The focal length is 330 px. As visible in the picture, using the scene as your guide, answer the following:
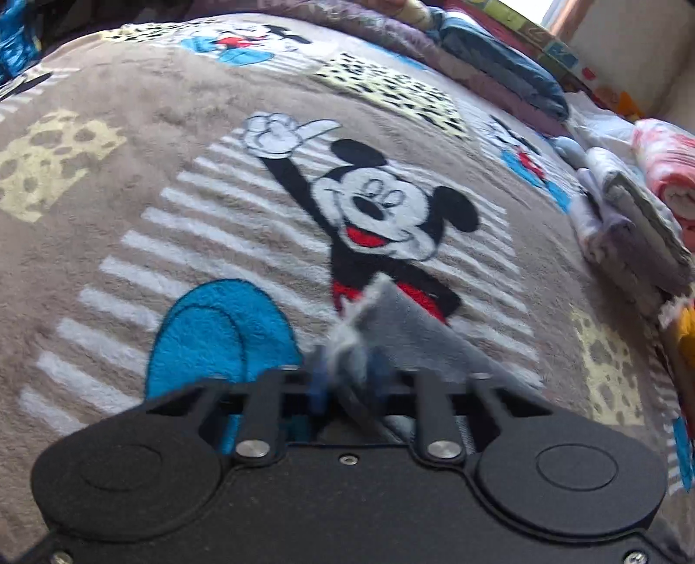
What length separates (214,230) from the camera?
0.613ft

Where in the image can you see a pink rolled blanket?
[669,173]

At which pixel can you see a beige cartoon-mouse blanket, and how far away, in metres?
(143, 143), 0.213 metres

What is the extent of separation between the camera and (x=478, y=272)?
248mm

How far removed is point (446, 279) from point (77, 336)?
235 mm

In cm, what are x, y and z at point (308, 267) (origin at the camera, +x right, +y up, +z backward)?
(-2.5, 0.8, -19.4)

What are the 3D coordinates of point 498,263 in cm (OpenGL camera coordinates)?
(13.3, 1.5, -26.8)

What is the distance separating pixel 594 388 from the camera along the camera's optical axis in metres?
0.225

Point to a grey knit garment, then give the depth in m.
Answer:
(408, 329), 0.163 m

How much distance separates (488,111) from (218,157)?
0.733m

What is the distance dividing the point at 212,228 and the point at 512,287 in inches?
9.46

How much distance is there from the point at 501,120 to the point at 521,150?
0.615 ft

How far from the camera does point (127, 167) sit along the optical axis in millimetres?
192

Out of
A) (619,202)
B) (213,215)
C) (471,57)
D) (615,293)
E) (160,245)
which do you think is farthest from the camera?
(471,57)

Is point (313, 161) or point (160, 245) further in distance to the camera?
point (313, 161)

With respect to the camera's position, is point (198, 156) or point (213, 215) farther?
point (198, 156)

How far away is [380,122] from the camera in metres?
0.371

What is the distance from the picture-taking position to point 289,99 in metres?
0.340

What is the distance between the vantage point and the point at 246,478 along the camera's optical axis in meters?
0.053

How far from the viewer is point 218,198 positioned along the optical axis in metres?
0.203
